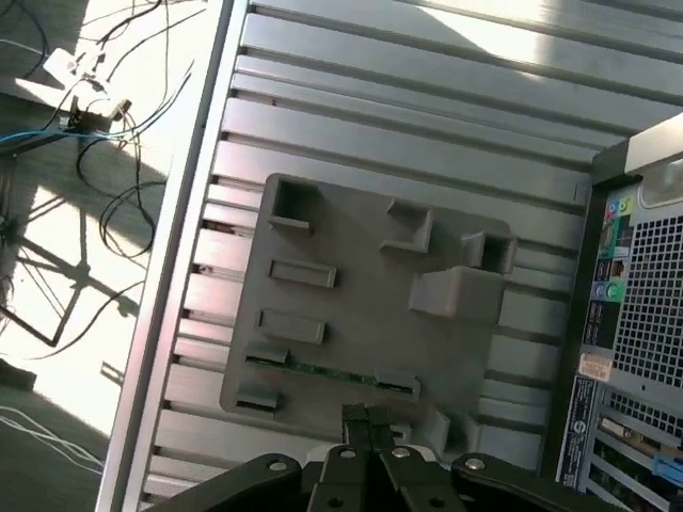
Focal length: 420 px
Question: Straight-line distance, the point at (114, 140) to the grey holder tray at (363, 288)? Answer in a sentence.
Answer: The segment joining the point at (114, 140) and the grey holder tray at (363, 288) has a length of 44.3 inches.

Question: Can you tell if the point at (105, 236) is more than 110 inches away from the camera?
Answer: no

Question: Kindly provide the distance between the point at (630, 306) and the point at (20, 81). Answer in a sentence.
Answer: distance from the point at (630, 306) to the point at (20, 81) is roughly 56.8 inches

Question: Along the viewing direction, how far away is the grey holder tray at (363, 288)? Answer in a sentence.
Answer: Relative to the camera, the grey holder tray at (363, 288) sits at a depth of 14.2 inches.

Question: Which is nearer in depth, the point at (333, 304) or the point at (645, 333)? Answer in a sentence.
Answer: Weighing the point at (333, 304) against the point at (645, 333) for camera distance, the nearer is the point at (645, 333).

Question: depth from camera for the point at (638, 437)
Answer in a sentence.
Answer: In camera coordinates, the point at (638, 437) has a depth of 11.6 inches.

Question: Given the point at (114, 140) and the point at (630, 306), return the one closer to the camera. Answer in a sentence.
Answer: Of the point at (114, 140) and the point at (630, 306), the one in front from the camera's view is the point at (630, 306).

